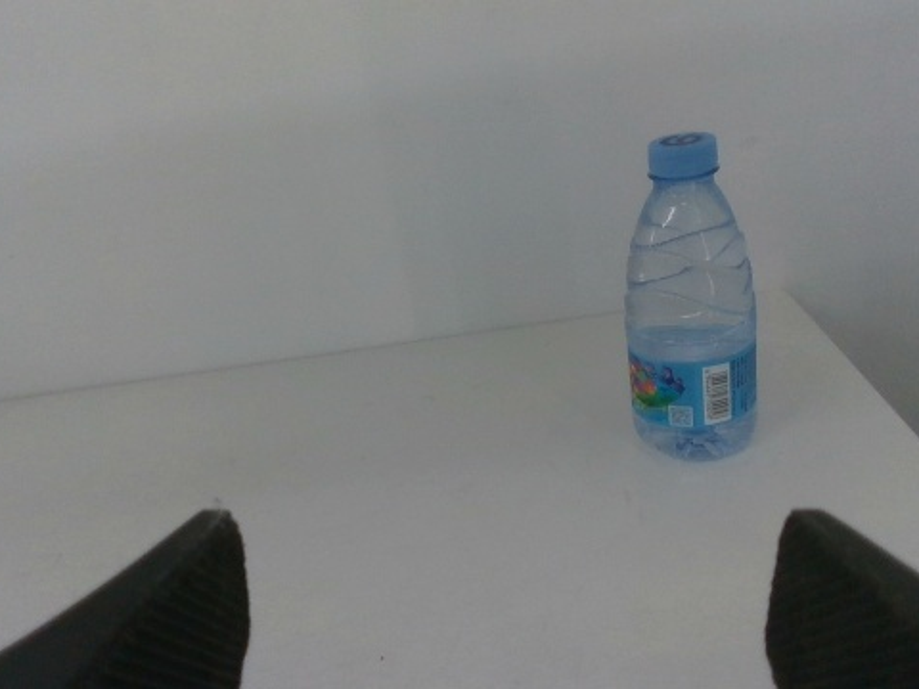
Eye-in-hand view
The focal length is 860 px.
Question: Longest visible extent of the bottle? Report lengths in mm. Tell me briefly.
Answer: At full length, the bottle measures close to 164 mm.

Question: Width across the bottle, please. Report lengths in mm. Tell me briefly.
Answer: The true width of the bottle is 61 mm.

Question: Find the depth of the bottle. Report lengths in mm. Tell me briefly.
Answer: Looking through the camera, the bottle is about 413 mm away.

